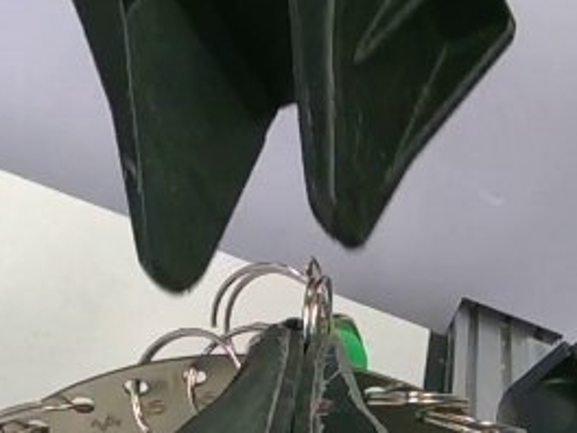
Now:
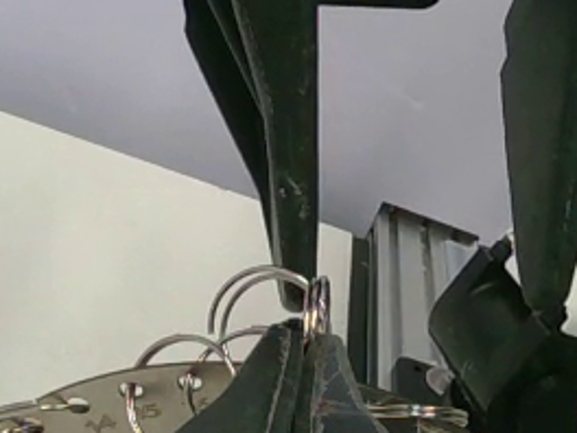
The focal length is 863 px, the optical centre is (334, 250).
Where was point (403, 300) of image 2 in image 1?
[478, 395]
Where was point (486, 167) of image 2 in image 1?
[569, 265]
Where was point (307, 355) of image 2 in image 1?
on the gripper
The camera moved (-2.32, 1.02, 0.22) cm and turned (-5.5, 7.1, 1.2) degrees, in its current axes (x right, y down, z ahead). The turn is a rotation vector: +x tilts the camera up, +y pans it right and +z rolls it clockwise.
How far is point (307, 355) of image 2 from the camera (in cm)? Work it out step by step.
Match in image 1: it moves with the camera, so can't triangulate
Depth by eye: about 12.8 cm
